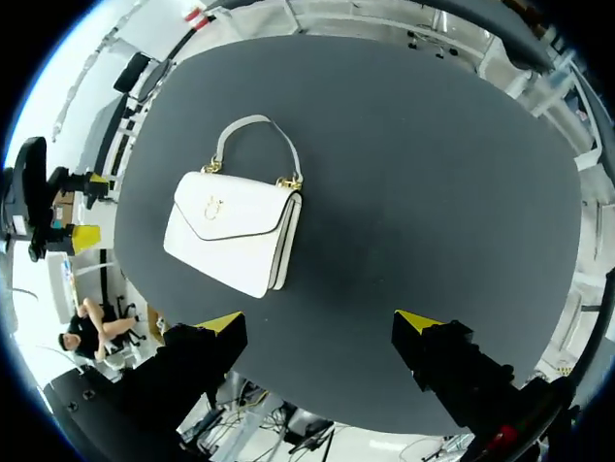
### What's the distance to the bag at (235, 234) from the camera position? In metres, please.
0.229 metres

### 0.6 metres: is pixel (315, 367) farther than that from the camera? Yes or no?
no

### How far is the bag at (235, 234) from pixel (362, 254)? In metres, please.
0.158 metres

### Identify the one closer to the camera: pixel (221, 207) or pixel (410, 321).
pixel (410, 321)

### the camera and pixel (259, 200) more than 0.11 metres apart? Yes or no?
yes

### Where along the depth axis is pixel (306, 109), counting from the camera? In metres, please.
0.278 metres

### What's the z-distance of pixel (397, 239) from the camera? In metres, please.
0.240 metres

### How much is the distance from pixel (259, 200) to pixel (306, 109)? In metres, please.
0.170 metres

